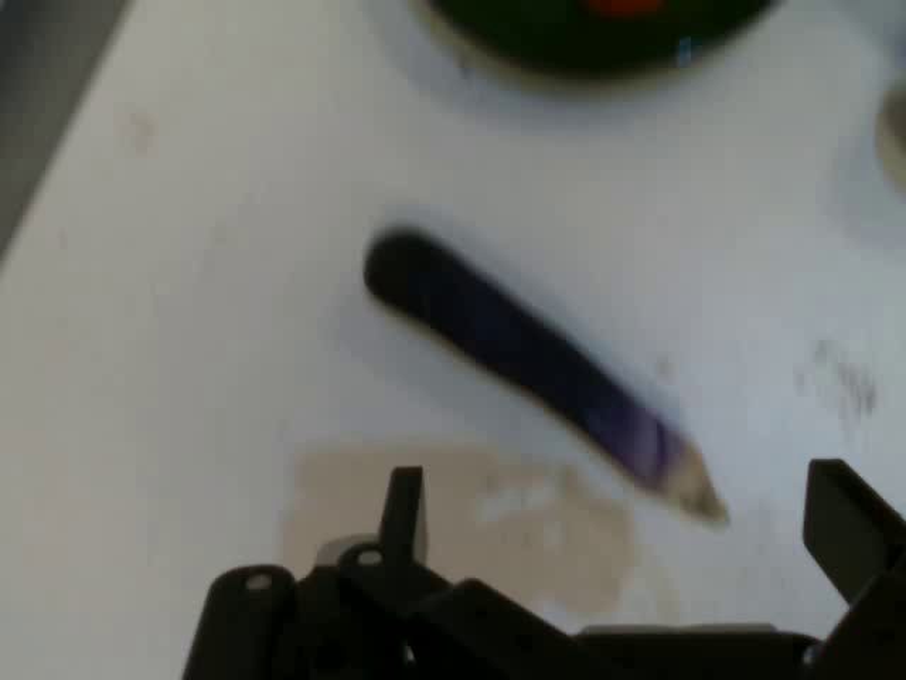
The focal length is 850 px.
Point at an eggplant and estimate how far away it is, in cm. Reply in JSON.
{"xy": [532, 363], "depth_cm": 39.6}
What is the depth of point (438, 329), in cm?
40.4
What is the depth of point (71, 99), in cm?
48.3
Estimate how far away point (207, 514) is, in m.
0.446
